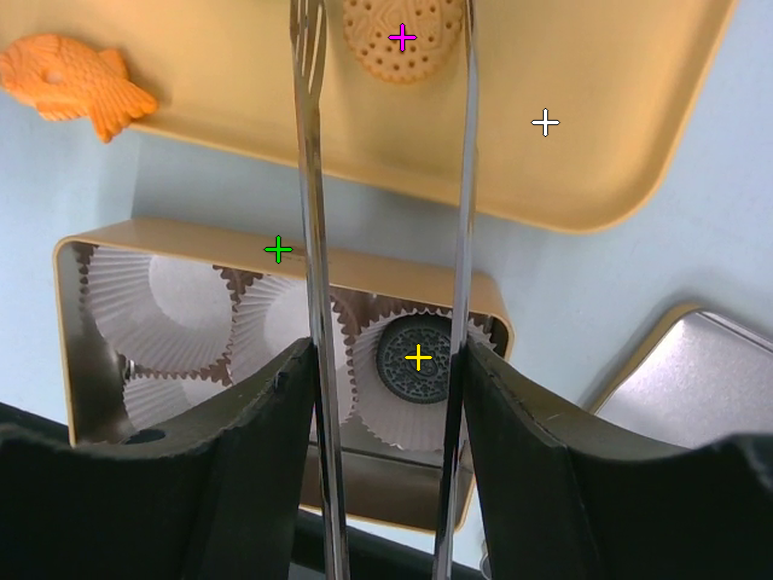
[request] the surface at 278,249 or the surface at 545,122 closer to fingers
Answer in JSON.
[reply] {"estimate": "surface at 278,249"}
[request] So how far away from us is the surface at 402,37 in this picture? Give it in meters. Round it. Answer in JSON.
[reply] {"estimate_m": 0.18}
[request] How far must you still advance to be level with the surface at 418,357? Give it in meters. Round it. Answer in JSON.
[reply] {"estimate_m": 0.04}
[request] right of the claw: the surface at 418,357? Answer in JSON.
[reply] {"estimate": true}
